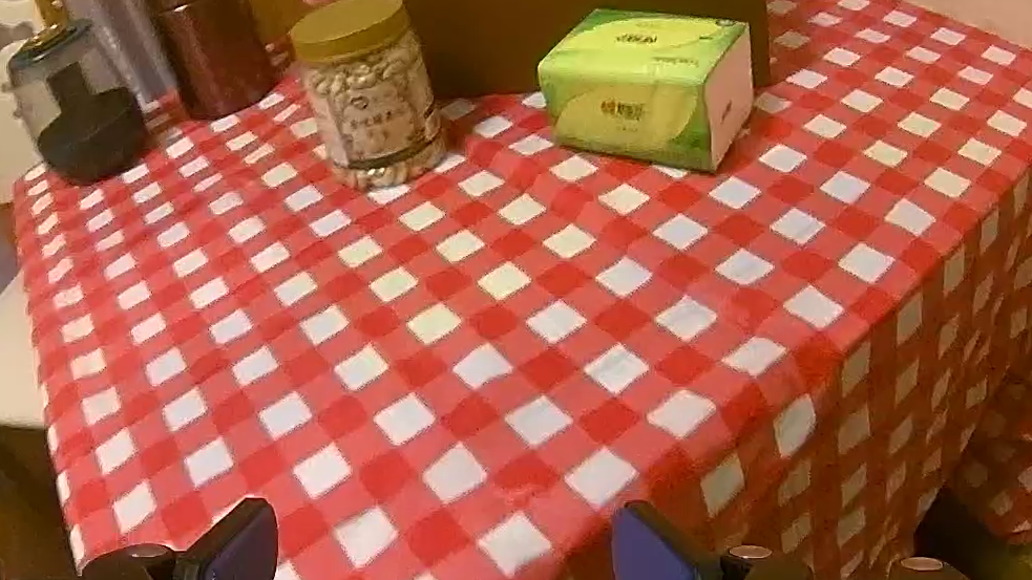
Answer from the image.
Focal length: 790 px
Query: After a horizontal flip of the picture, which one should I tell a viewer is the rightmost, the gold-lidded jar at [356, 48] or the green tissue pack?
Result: The gold-lidded jar.
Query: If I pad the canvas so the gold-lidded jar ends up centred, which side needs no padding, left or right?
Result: Right.
